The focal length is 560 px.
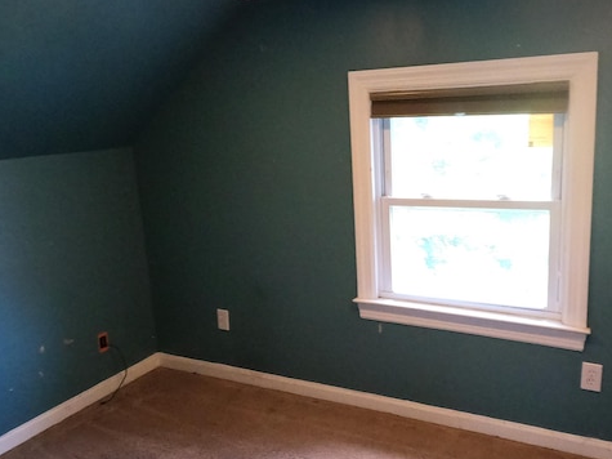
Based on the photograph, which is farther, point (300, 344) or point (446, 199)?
point (300, 344)

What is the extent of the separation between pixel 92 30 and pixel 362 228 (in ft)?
4.45

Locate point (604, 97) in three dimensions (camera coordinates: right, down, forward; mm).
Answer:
(1074, -475, 1965)

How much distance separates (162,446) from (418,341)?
4.10 ft

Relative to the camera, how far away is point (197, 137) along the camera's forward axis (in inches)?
115

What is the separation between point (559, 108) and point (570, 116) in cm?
5

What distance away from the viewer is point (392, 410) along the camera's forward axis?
2.67m

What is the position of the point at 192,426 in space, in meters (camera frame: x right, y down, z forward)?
(-0.54, 0.94, 2.70)

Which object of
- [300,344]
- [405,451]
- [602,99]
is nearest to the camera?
[602,99]

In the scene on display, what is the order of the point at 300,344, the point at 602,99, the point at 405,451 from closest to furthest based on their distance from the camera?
the point at 602,99
the point at 405,451
the point at 300,344

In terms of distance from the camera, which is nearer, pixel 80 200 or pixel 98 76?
pixel 98 76

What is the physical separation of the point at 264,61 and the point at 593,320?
181cm

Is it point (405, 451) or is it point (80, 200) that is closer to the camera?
point (405, 451)

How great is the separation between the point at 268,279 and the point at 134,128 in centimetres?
107

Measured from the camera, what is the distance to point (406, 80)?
2.31m

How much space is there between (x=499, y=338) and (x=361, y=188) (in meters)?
0.88

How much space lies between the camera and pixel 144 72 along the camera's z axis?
2625 millimetres

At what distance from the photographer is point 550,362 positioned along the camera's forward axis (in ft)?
7.43

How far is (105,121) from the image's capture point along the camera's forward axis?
2.79 meters

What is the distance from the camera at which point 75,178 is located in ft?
9.42

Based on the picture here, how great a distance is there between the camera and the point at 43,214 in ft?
9.00

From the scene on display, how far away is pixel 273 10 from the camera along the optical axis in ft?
8.36

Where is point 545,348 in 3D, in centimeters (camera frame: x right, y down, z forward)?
(99, 49, 226)
